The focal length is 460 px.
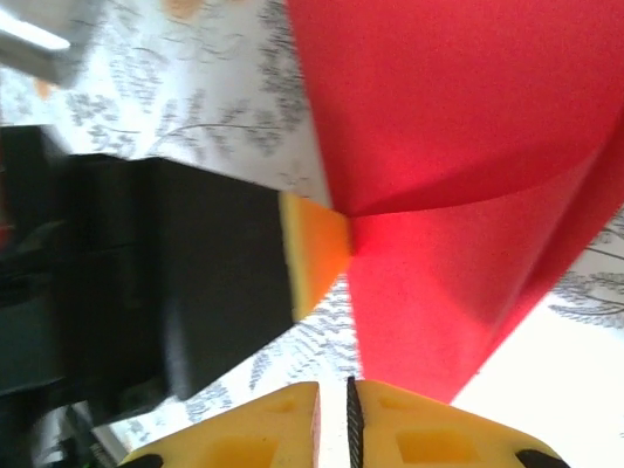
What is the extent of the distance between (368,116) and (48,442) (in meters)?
0.12

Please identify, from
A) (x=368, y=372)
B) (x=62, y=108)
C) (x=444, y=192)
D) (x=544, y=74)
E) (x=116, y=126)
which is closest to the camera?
(x=544, y=74)

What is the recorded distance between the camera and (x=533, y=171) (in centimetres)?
10.7

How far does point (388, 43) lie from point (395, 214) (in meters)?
0.05

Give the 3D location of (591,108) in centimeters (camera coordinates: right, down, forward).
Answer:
(6.1, -2.7, 9.6)

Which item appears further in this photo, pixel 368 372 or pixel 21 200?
pixel 368 372

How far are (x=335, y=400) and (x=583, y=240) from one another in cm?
10.9

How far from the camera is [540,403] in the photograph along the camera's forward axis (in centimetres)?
11.6

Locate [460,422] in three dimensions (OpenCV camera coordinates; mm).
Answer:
(23, 29, 70)

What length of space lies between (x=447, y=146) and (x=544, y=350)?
0.06 metres

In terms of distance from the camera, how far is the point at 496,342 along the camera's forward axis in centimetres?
12.2

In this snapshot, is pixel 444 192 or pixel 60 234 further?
pixel 444 192

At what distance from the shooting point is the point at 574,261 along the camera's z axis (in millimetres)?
104

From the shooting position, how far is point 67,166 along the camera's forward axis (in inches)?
3.82

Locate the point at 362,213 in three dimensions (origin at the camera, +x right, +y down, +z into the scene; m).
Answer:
(0.016, -0.007, 0.148)

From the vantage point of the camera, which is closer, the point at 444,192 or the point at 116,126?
the point at 444,192

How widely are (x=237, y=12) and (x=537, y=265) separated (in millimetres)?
143

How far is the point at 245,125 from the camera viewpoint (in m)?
0.18

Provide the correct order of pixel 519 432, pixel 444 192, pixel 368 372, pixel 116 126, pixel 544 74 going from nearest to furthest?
pixel 519 432, pixel 544 74, pixel 444 192, pixel 368 372, pixel 116 126

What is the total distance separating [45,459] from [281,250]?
0.07 meters

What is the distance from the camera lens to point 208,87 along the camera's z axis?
0.20 metres

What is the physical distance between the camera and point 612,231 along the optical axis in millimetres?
98

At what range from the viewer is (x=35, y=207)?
8.0 cm
